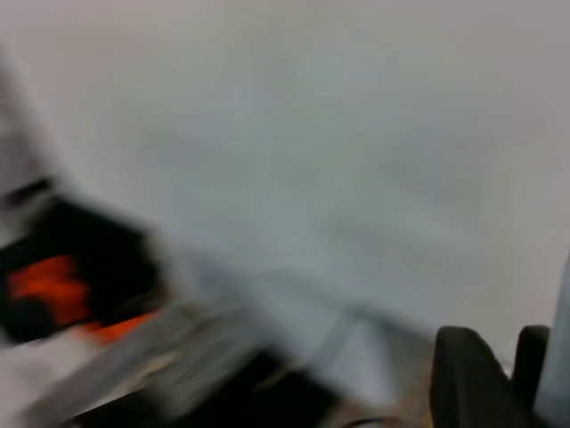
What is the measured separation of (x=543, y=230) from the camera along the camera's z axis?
28.9 centimetres

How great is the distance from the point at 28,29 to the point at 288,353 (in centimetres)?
42.8

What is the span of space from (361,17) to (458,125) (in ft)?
0.254

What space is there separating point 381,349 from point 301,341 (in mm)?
103

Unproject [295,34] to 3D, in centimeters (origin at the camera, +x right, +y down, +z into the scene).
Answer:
(0.9, -11.1, 32.9)

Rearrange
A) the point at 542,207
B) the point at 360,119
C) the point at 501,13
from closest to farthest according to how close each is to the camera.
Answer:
the point at 501,13 → the point at 542,207 → the point at 360,119

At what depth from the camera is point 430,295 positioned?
371 millimetres

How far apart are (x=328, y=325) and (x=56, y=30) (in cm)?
37.6

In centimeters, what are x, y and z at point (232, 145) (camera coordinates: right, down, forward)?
(-3.8, -5.8, 42.9)

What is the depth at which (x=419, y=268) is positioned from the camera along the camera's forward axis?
0.364 meters

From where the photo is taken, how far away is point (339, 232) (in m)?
0.398

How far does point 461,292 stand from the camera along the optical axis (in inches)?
13.77

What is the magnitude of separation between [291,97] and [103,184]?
36.4 cm

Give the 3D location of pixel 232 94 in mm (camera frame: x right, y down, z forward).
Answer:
(-35, -90, 395)

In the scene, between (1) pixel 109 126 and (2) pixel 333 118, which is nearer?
(2) pixel 333 118

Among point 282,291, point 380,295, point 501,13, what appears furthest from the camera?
point 282,291

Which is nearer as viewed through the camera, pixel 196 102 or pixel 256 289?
pixel 196 102

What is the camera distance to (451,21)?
26.2 cm

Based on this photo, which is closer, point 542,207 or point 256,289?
point 542,207

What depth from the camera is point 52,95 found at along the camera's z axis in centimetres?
61.3

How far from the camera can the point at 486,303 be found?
1.117 feet

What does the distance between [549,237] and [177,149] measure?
1.034 ft

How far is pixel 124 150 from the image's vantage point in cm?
55.9
